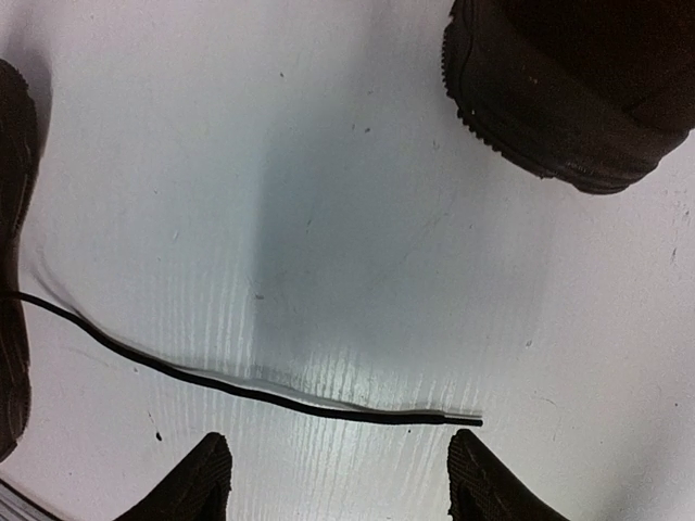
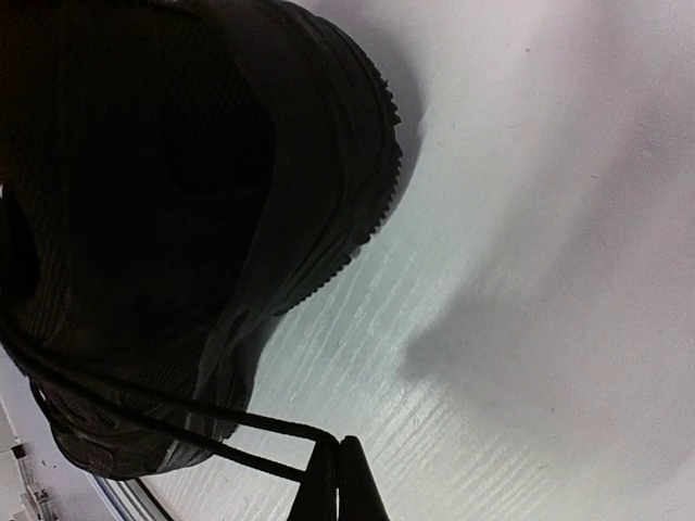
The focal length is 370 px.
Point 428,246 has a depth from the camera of 11.6 centimetres.
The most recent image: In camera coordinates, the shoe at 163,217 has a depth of 6.8 centimetres.
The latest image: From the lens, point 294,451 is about 15.0 centimetres away.
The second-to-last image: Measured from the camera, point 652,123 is 6.6 centimetres away.
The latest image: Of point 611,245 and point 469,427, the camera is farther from point 469,427.
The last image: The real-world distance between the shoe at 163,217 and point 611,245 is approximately 11.5 centimetres.
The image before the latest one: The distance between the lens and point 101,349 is 16.0 centimetres.
